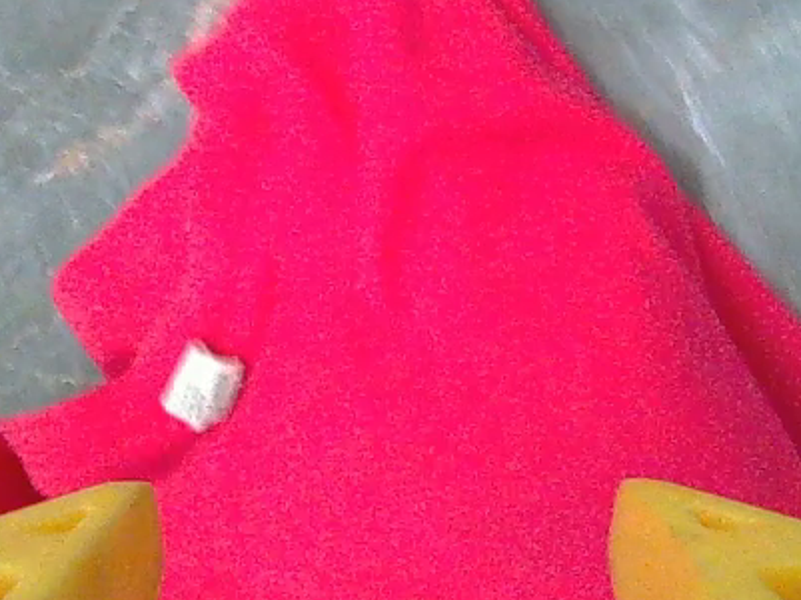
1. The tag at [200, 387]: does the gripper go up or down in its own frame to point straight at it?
Down
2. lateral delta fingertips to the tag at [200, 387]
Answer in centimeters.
Left: 5.3 centimeters
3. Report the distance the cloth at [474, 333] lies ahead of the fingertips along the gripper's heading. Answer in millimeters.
84 millimeters
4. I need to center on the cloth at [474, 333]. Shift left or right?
Right
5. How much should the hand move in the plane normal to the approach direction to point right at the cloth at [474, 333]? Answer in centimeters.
Right: 2.1 centimeters and down: 3.0 centimeters
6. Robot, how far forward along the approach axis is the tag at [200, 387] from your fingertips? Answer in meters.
0.115 meters
